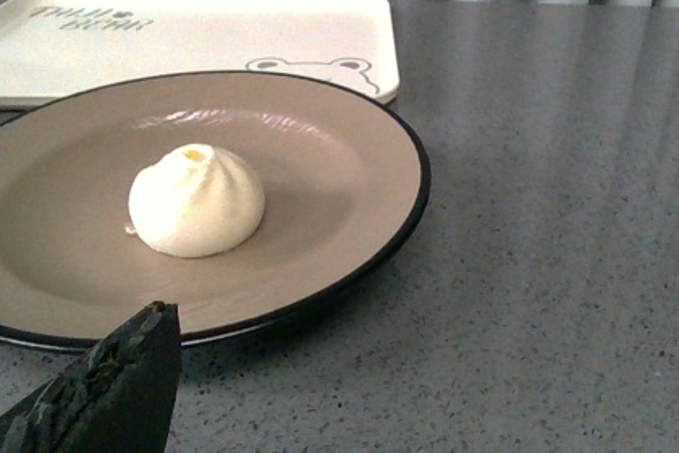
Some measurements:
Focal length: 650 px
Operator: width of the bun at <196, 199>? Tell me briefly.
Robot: roughly 0.058 m
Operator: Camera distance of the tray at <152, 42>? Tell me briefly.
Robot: 0.585 m, roughly.
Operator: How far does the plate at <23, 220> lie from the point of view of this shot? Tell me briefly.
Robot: 0.287 m, roughly.
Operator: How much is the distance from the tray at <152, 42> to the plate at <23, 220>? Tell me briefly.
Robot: Roughly 0.333 m in a straight line.
